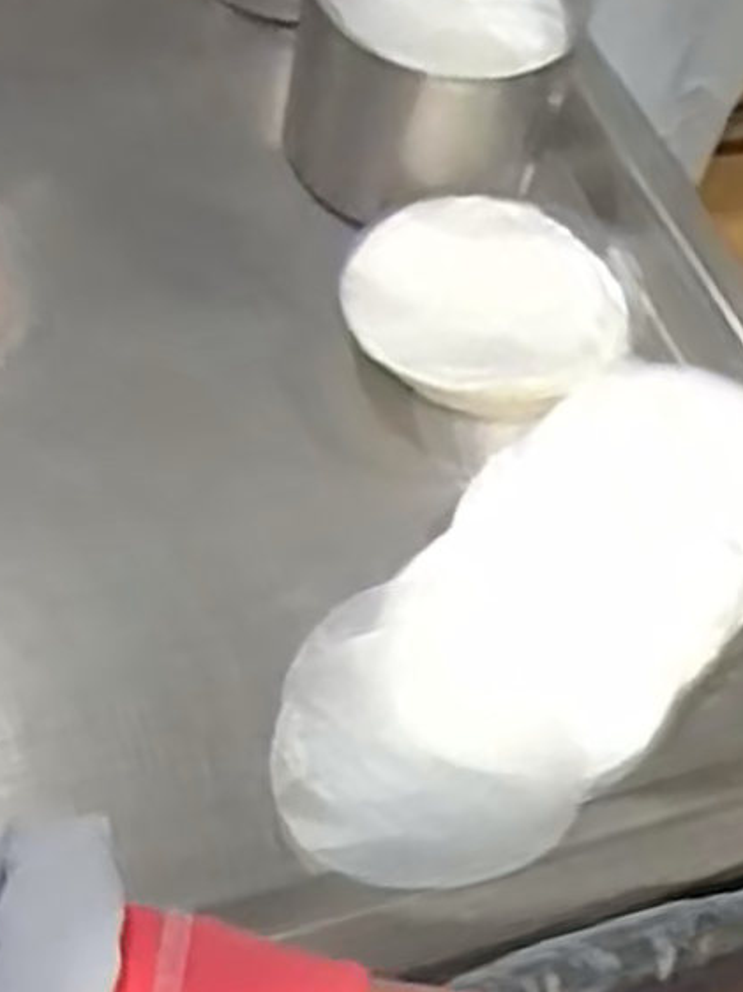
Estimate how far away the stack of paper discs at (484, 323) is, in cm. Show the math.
Edge pixels: (340, 308), (628, 308)
Physical size: about 14.2 cm
Size in pixels = 628 - 340 = 288 px
Focal length: about 1400 px
Distance from the camera = focal length * physical size / size in pixels = 1400 * 14.2 / 288 = 69.0 cm
